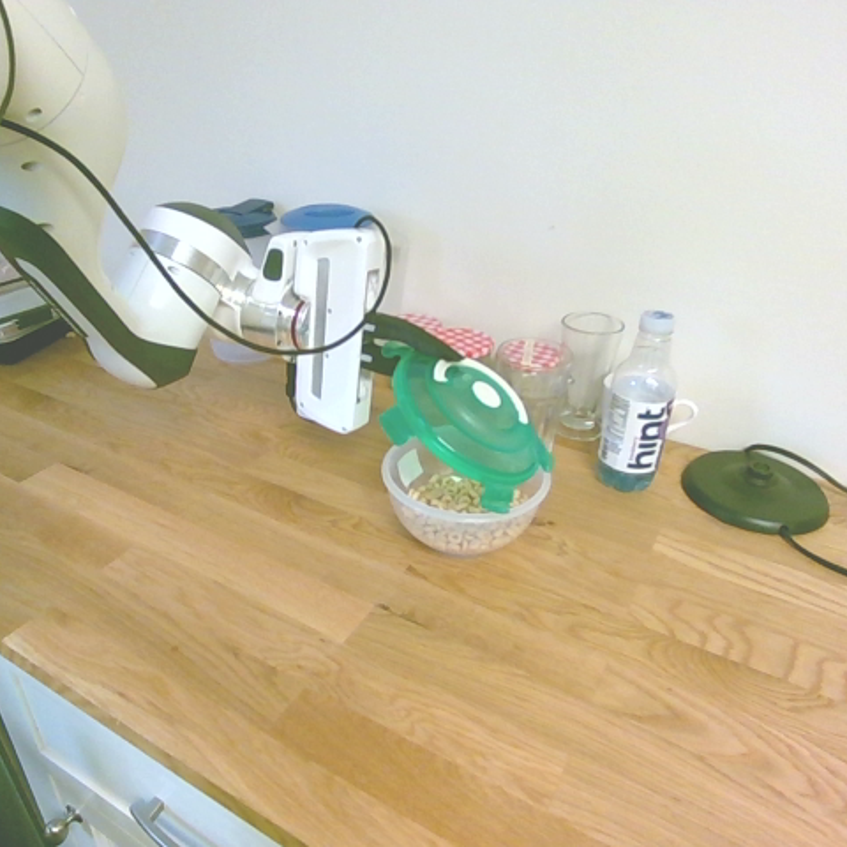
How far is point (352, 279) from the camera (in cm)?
64.2
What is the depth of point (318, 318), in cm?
67.9
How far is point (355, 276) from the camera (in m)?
0.639
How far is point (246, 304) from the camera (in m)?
0.686
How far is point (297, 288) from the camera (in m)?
0.664
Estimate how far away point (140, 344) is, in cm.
59.7
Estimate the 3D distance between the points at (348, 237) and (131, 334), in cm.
20.9
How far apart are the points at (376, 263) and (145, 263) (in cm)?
21.0
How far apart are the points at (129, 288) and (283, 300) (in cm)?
13.9
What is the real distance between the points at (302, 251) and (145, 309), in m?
0.153
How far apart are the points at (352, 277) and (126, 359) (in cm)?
21.4
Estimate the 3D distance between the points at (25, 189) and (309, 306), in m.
0.285
